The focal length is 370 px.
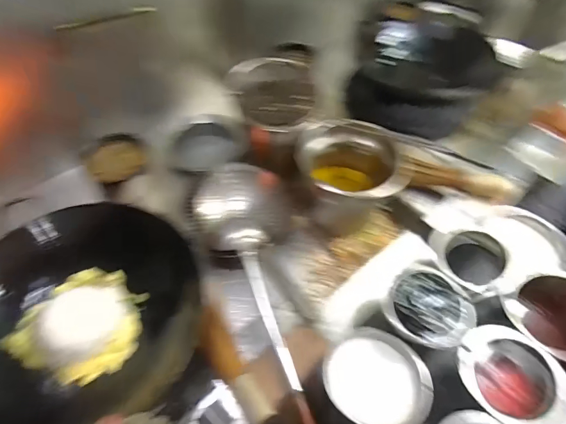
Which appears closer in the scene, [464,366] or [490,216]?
[464,366]

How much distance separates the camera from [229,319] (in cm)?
79.6

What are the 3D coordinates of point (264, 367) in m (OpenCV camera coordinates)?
(-0.037, 0.301, 0.712)

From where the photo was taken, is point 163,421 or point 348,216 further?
point 348,216

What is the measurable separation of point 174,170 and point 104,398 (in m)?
0.602

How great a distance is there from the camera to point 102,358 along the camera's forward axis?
0.624m

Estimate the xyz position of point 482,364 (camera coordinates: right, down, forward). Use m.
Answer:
(0.340, 0.259, 0.647)

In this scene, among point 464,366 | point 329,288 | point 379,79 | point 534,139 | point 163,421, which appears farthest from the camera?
point 379,79

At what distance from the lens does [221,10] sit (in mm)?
1116

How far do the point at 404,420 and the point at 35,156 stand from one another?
143.7cm

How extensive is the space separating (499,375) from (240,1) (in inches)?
44.22

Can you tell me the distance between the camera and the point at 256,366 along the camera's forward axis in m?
0.714

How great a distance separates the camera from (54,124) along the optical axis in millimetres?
1393

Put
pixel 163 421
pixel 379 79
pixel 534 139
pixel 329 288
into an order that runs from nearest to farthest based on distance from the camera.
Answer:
pixel 163 421, pixel 329 288, pixel 534 139, pixel 379 79

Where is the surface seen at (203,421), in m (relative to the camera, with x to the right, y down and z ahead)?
(-0.142, 0.372, 0.650)

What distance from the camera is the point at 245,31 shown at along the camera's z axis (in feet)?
3.782

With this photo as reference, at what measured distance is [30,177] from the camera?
1.314 meters

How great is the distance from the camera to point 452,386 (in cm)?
64.3

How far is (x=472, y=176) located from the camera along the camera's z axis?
1028 mm

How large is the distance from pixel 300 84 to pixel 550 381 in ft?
2.649

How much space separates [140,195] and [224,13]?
0.611m

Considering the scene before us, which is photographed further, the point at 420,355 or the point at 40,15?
the point at 40,15

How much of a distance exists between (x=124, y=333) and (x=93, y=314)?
68mm
